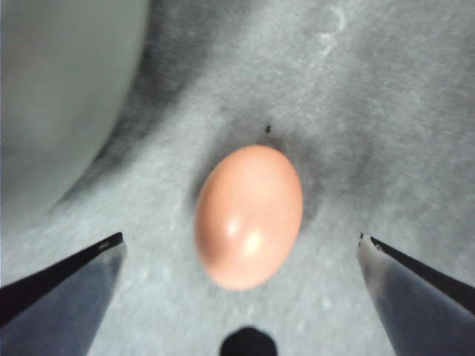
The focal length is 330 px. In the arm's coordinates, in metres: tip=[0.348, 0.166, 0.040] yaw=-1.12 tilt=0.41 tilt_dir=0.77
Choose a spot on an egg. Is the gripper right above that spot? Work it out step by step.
Egg: at (249, 217)
Spot straight below the gripper: (243, 241)
Error right in the picture ≈ 0.003 m
Error up in the picture ≈ 0.010 m
Picture right, in the arm's axes = (cos(yaw), sin(yaw)) = (cos(-1.12), sin(-1.12)) = (0.436, -0.900)
Picture up, in the arm's axes = (-sin(yaw), cos(yaw)) = (0.900, 0.436)
Move = error right · picture right + error up · picture up = 0.003 · (0.436, -0.900) + 0.010 · (0.900, 0.436) = (0.010, 0.002) m
New position = tip + move = (0.348, 0.166) + (0.010, 0.002) = (0.358, 0.168) m
Distance to move = √(0.010² + 0.002²) = 0.010 m
Lined up (within 0.02 m)? 0.010 < 0.02, so yes
